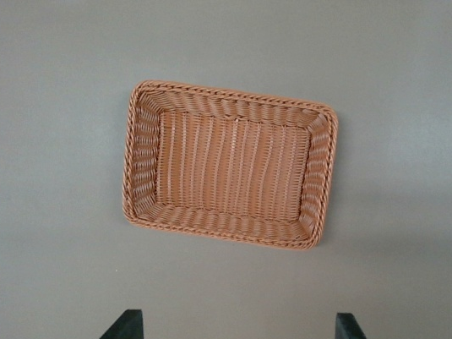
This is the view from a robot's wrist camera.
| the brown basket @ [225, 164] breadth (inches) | 9.6 |
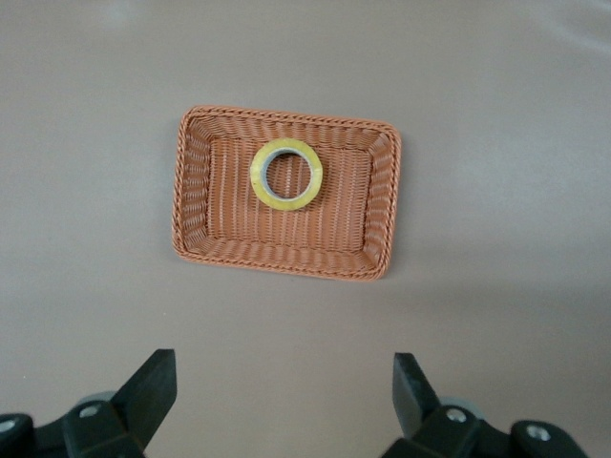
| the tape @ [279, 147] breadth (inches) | 4.4 |
